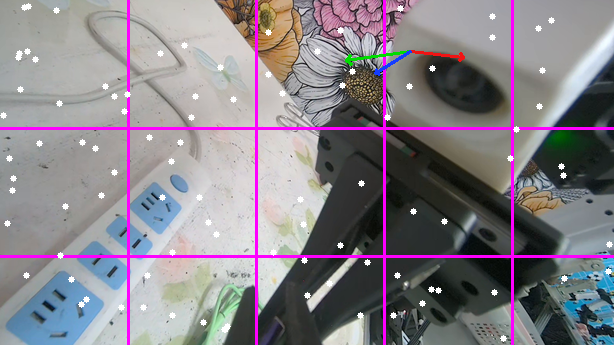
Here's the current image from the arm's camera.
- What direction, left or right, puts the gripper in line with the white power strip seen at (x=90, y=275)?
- left
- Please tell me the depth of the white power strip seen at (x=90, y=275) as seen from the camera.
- approx. 176 millimeters
